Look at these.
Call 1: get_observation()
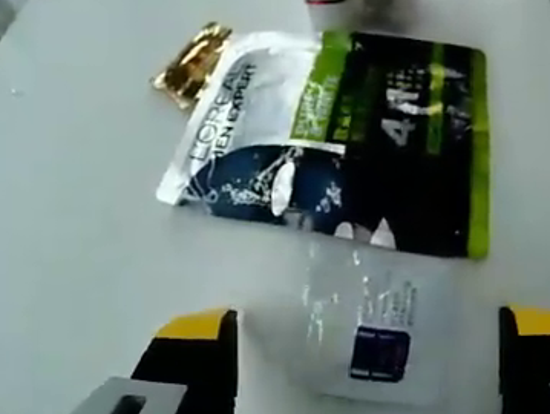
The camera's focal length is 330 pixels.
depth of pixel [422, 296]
11.7 centimetres.

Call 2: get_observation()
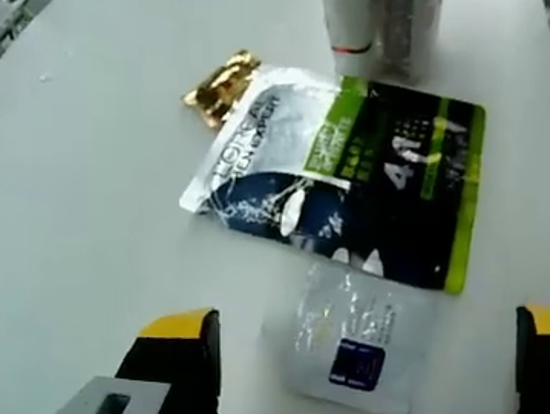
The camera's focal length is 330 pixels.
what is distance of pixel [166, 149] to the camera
21.8 centimetres.

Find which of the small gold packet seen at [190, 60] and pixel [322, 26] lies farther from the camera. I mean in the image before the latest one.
The small gold packet seen at [190, 60].

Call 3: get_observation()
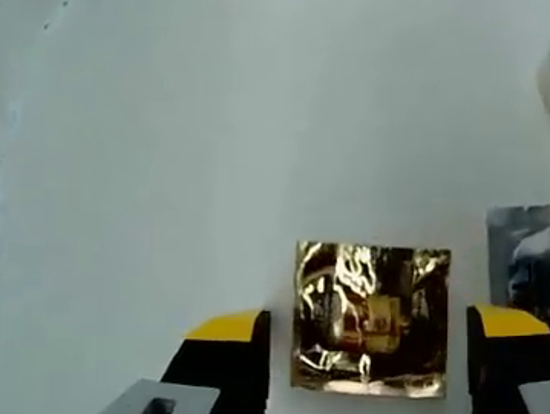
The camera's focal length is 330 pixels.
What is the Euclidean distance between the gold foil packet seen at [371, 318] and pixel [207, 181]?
9.4 centimetres.

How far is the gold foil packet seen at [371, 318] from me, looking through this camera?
12.0 centimetres.

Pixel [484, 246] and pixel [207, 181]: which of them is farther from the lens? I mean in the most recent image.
Pixel [207, 181].

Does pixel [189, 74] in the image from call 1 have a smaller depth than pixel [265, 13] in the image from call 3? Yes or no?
No.

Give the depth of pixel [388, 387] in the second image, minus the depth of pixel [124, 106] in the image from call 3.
-5.6 centimetres.

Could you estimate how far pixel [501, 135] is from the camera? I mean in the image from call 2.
15.6 centimetres.

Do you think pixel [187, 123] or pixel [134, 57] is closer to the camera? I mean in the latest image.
Pixel [187, 123].

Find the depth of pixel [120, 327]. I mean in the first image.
15.6 centimetres.

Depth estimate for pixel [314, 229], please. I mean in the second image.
16.3 centimetres.

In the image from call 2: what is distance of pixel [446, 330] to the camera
12.7 centimetres.

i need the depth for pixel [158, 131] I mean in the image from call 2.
22.9 centimetres.

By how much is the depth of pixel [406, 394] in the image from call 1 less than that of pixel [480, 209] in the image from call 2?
3.7 centimetres.

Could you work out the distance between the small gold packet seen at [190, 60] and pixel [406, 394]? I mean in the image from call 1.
22.5 centimetres.

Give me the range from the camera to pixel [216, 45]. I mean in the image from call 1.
19.9 centimetres.

